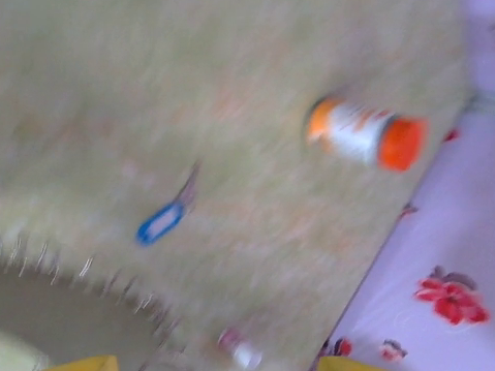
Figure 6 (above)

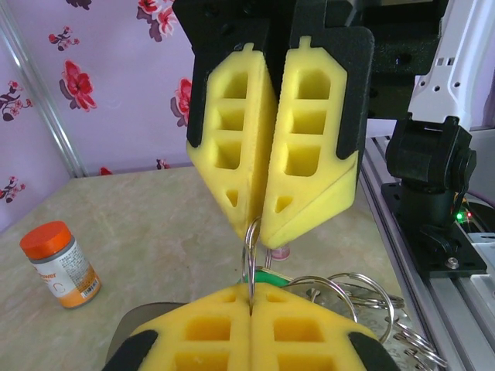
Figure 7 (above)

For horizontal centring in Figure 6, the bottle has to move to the left.
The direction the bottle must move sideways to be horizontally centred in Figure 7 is right.
